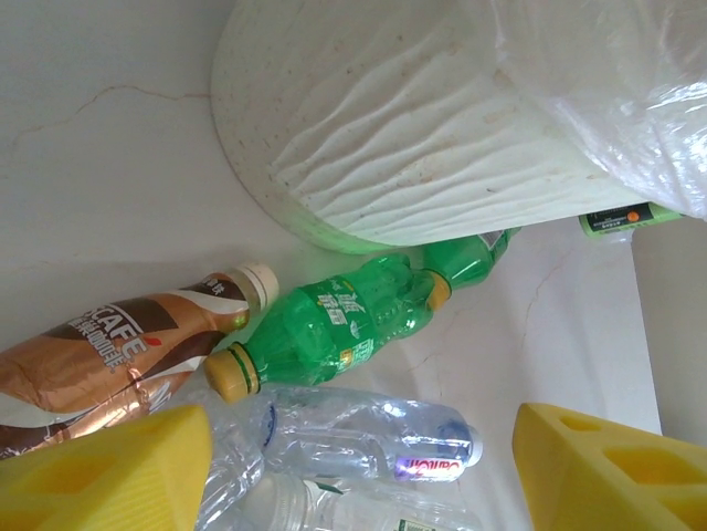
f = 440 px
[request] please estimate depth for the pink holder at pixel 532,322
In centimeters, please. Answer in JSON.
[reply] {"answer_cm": null}
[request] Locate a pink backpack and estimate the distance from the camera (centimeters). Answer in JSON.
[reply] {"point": null, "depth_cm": null}
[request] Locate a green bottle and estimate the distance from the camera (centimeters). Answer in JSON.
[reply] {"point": [331, 326], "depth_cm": 25.6}
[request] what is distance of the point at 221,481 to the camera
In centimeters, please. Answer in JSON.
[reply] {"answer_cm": 21.0}
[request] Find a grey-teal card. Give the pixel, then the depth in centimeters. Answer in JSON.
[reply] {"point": null, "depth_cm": null}
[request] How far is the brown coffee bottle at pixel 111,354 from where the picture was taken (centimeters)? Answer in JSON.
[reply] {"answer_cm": 18.9}
